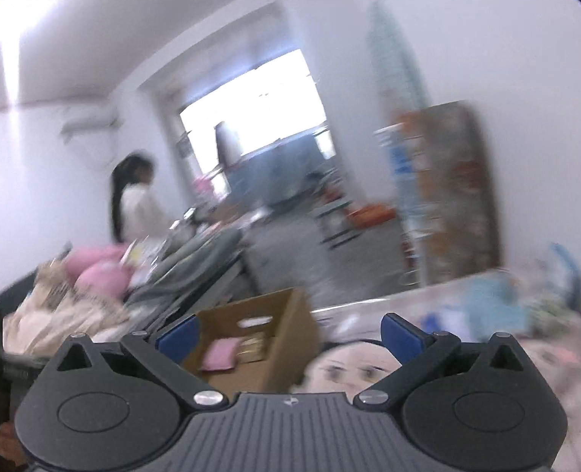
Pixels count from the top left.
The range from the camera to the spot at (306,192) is 401.4 cm.
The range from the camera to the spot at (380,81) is 209.9 cm.
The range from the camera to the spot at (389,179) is 243.6 cm.
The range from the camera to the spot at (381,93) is 214.6 cm.
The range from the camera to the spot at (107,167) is 276.1 cm.
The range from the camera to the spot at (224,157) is 366.8 cm.
